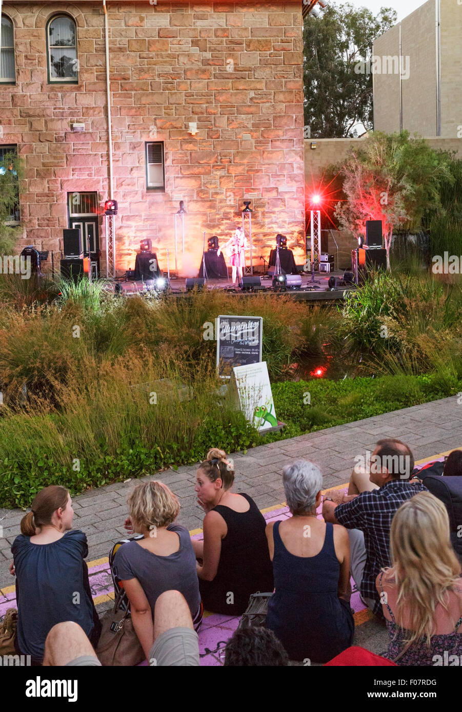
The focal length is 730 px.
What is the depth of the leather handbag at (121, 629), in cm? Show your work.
Edge pixels: (117, 593), (139, 664)
Real size ≈ 32.9 cm
Size in the image = √((139 − 117)² + (664 − 593)²) = 74 px
Distance from the camera = focal length × real size ÷ size in the image = 730 × 32.9 ÷ 74 = 324.6 cm
